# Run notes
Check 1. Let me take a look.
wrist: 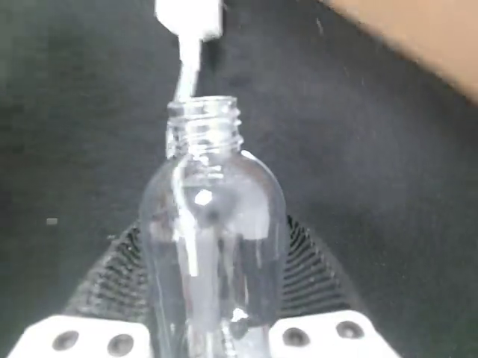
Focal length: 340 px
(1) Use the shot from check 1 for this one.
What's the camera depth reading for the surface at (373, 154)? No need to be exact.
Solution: 160 mm
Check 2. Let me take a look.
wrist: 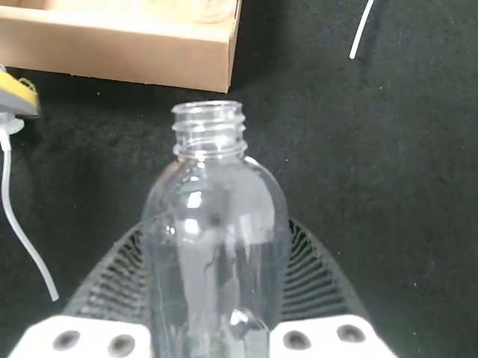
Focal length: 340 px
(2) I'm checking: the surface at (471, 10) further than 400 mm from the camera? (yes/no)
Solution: no
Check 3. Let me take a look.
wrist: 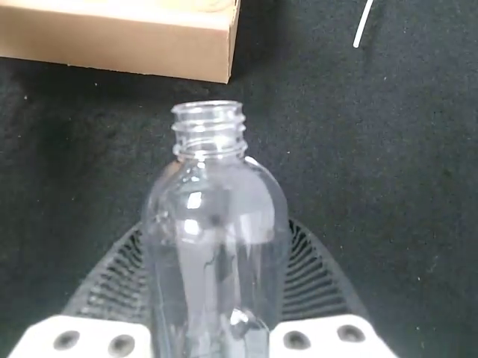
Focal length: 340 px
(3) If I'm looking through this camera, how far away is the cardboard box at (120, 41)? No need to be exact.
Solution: 182 mm
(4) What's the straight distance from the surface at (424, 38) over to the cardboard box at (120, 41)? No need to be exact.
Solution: 185 mm
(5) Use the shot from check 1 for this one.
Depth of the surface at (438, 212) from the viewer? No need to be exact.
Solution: 160 mm
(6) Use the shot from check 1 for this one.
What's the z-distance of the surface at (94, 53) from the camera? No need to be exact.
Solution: 162 mm
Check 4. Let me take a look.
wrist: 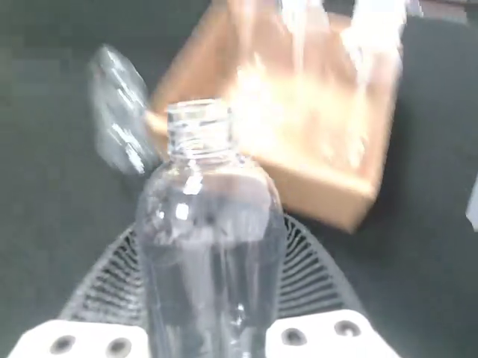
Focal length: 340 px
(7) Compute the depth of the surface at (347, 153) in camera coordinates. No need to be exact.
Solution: 275 mm
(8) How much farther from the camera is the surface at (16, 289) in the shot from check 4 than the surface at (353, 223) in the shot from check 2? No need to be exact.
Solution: 38 mm
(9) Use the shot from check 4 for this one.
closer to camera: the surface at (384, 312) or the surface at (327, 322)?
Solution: the surface at (327, 322)
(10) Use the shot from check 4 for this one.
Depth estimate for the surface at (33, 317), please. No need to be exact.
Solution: 224 mm
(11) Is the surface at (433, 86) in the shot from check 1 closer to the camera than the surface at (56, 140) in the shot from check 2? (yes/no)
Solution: yes
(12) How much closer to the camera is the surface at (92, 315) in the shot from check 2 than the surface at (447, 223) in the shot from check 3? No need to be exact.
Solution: 88 mm
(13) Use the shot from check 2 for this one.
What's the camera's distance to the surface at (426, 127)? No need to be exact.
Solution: 210 mm
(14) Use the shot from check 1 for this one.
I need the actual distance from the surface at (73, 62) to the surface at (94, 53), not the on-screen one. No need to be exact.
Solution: 11 mm
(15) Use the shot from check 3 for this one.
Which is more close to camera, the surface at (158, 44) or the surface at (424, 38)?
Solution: the surface at (158, 44)
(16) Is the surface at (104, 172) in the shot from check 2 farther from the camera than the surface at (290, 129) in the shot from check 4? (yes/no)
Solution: no
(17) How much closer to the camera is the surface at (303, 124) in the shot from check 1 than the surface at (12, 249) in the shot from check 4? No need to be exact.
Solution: 89 mm
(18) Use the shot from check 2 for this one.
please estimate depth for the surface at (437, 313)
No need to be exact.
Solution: 184 mm
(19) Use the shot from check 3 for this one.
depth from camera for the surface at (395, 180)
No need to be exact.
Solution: 196 mm
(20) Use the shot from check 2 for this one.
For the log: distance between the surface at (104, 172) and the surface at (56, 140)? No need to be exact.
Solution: 37 mm
